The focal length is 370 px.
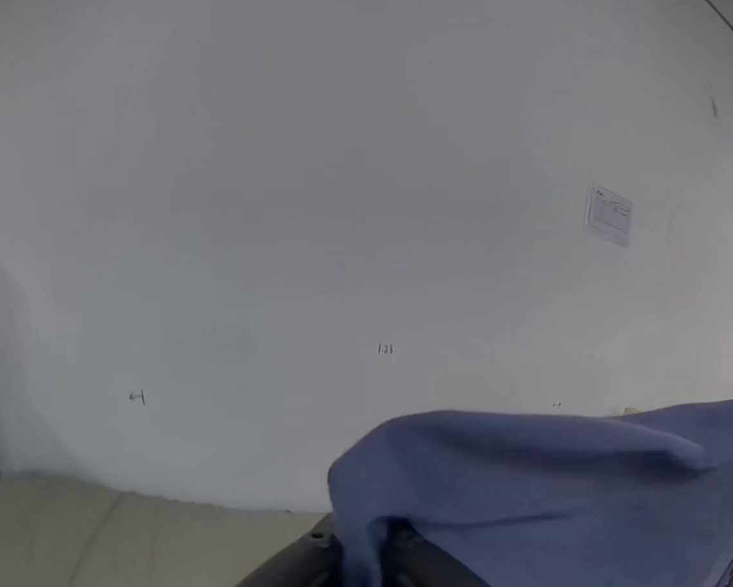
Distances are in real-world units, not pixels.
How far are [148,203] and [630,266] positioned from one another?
1.425 metres

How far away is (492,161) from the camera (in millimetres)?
913

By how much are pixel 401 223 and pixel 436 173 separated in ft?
0.525

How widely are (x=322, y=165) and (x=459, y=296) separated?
473 mm

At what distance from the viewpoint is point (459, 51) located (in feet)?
2.822

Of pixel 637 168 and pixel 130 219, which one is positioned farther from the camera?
pixel 637 168

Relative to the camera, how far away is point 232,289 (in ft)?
2.740

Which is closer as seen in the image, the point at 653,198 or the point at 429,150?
the point at 429,150

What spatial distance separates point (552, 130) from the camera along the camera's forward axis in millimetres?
933

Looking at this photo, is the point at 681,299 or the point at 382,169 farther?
the point at 681,299

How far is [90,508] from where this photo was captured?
2.108ft

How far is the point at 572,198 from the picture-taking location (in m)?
0.968

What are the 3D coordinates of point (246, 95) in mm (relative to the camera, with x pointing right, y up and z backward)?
(-282, 486, -788)

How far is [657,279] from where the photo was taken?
1.057m

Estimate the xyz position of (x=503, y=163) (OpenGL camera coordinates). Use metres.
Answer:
(0.363, 0.359, -0.919)

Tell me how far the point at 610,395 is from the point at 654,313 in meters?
0.349

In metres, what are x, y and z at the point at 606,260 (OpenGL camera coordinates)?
(0.760, 0.132, -1.014)

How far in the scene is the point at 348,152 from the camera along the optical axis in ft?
2.781

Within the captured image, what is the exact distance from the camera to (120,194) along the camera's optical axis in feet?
2.489

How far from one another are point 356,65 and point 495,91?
37.7 cm

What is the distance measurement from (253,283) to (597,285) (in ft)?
3.295
